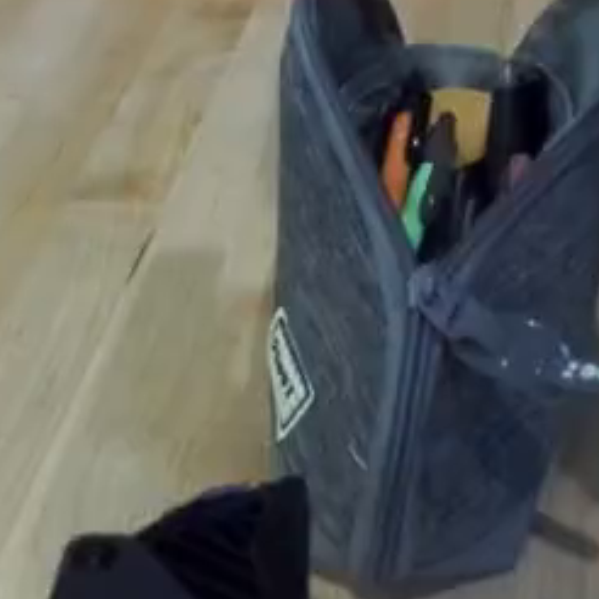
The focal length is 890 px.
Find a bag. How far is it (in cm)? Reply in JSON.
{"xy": [381, 378], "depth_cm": 21.8}
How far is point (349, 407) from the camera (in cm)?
23.1
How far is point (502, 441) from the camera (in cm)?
24.0
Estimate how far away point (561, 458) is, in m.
0.287
